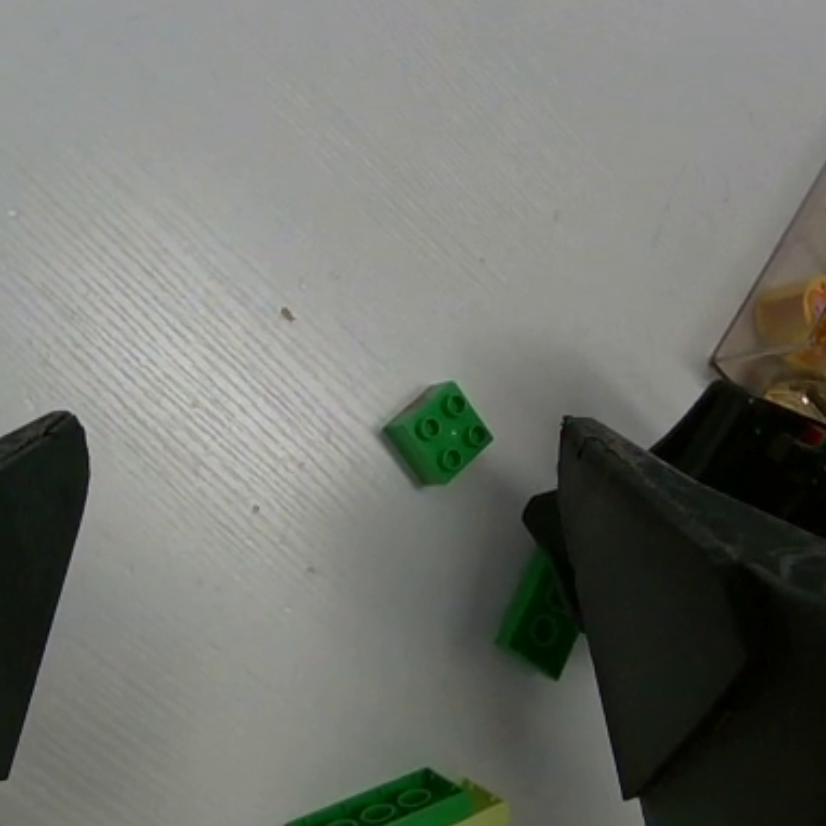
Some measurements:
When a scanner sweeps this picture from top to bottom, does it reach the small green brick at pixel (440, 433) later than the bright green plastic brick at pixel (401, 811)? No
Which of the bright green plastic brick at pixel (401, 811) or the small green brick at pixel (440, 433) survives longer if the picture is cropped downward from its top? The bright green plastic brick
